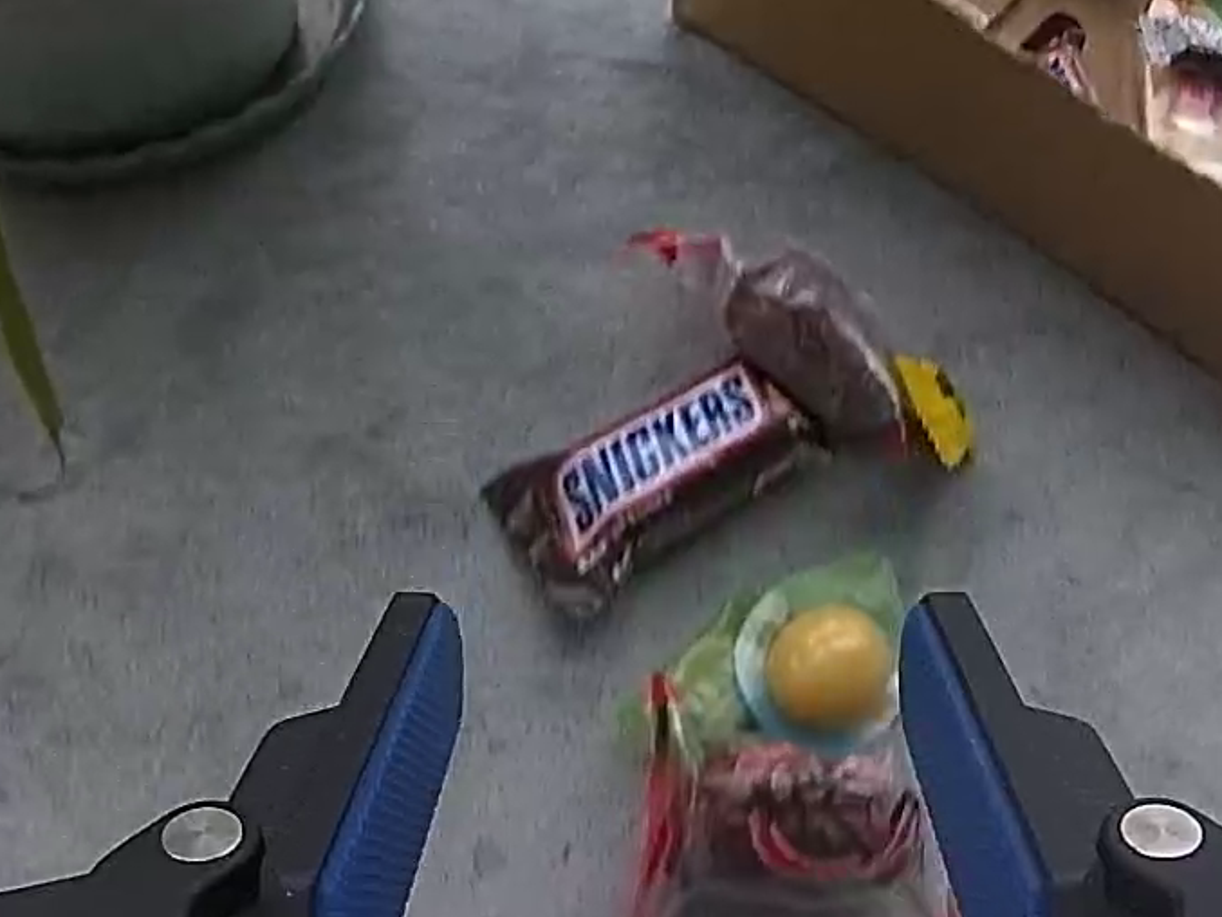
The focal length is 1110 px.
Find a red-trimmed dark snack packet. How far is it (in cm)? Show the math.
Location: (596, 506)
Endpoints: (525, 559), (781, 389)
Size in the image = √((781 − 525)² + (559 − 389)²) = 307 px
Actual size ≈ 7.1 cm
Distance = focal length × actual size / size in the image = 1110 × 7.1 / 307 = 25.7 cm
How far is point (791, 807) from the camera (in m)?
0.191
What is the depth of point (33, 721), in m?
0.200
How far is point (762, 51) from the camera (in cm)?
34.9
